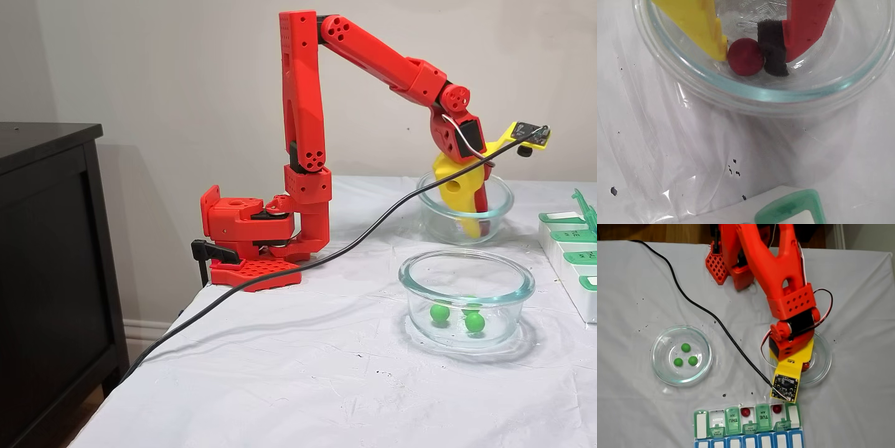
A string stretched from the surface at 851,160 to the surface at 858,171 would measure 0.011 m.
The surface at 666,189 appears at a camera distance of 0.102 m.
Taking depth into account, the surface at 666,189 and the surface at 658,202 are 0.014 m apart.
The range from the camera to the surface at 658,202 is 0.101 m.
The distance between the lens and the surface at 657,185 is 0.102 m.
The distance from the camera to the surface at 638,194 is 0.102 m.
From the viewpoint of this photo, the surface at 851,160 is 0.098 m away.
